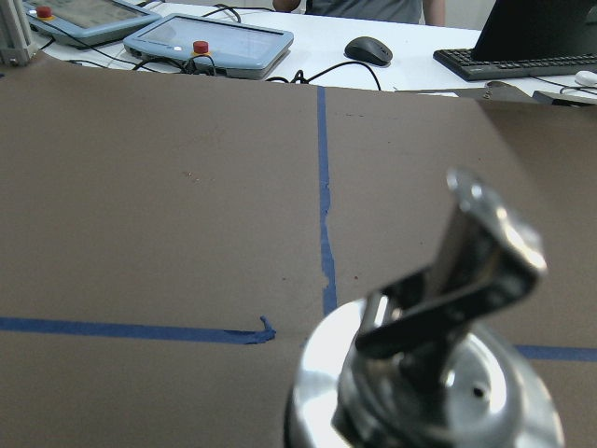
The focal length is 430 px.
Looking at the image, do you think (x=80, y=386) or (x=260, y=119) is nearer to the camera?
(x=80, y=386)

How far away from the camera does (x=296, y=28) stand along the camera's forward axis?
3.508 ft

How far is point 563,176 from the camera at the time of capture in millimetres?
462

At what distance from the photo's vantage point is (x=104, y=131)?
0.454 meters

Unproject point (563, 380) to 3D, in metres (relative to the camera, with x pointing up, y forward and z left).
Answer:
(-0.102, 0.278, -0.171)

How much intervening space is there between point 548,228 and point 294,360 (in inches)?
10.78

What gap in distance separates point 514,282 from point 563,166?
412 millimetres

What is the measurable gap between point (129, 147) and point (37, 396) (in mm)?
260

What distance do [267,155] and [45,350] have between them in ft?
0.867

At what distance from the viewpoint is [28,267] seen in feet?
1.016

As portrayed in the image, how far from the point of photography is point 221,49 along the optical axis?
2.813 ft

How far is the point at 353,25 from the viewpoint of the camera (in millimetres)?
1122

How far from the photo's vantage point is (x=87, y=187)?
383 millimetres

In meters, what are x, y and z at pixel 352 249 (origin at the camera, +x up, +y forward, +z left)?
(-0.022, 0.351, -0.043)

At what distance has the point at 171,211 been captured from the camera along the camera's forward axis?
1.207 ft

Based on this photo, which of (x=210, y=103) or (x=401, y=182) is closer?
(x=401, y=182)

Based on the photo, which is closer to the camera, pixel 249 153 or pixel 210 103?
pixel 249 153

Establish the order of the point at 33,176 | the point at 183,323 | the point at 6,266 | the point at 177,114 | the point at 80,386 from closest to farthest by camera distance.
1. the point at 80,386
2. the point at 183,323
3. the point at 6,266
4. the point at 33,176
5. the point at 177,114

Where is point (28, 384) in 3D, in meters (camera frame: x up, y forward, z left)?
(-0.092, 0.246, 0.155)

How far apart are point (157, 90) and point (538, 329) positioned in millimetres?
479

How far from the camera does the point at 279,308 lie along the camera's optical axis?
30.1 cm

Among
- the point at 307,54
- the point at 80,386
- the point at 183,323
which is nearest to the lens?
the point at 80,386

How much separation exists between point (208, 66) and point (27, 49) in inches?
12.49
